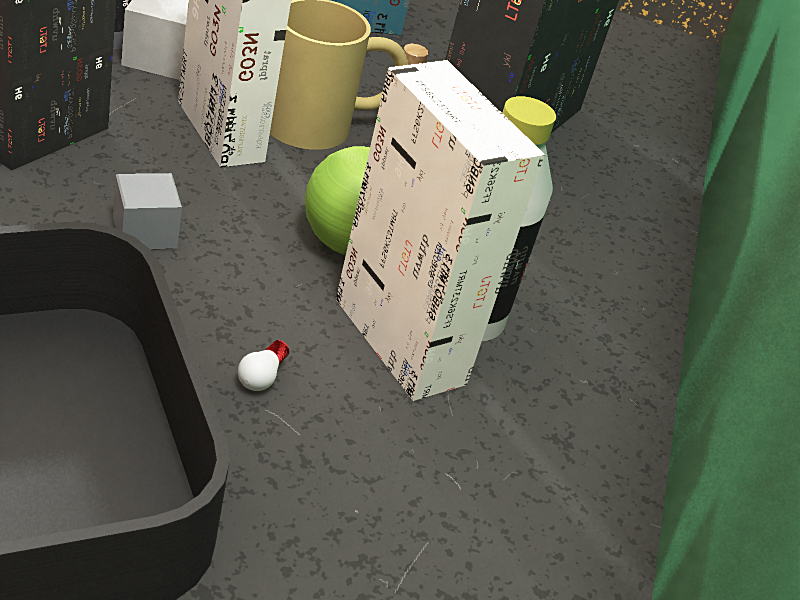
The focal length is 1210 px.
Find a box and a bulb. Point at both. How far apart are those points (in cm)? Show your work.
Box: pixel (434, 225), depth ≈ 65.4 cm
Bulb: pixel (262, 366), depth ≈ 67.9 cm
Difference across the image ≈ 12.4 cm
Depth difference = 67.9 - 65.4 = 2.5 cm
Distance = √(difference across the image² + depth difference²) = √(12.4² + 2.5²) = 12.6 cm
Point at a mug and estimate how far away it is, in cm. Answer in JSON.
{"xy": [324, 73], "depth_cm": 85.2}
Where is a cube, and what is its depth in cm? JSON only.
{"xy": [155, 36], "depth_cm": 90.7}
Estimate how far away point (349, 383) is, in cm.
71.3
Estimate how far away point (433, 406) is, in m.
0.713
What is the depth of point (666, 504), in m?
0.683
